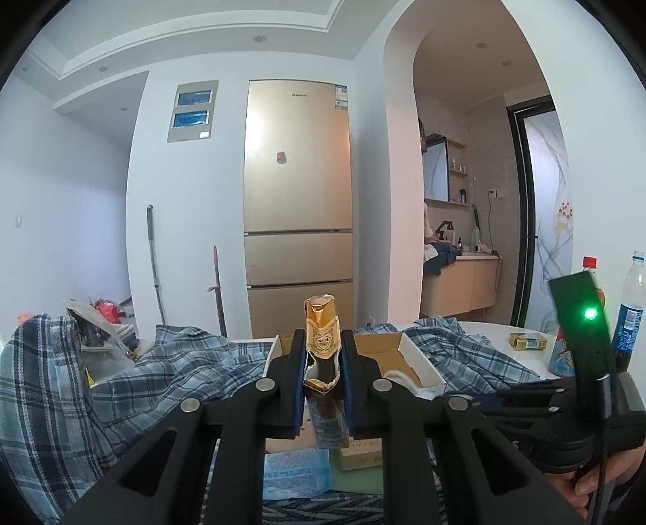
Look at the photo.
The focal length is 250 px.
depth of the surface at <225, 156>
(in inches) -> Approximately 56in.
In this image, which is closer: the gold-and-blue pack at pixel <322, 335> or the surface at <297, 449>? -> It looks like the gold-and-blue pack at pixel <322, 335> is nearer.
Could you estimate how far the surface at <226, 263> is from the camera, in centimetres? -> Its depth is about 154cm.
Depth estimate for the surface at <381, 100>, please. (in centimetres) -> It's about 123cm away.
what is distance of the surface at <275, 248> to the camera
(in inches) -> The camera is 44in from the surface at <275, 248>.
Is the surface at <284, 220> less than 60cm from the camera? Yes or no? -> No.
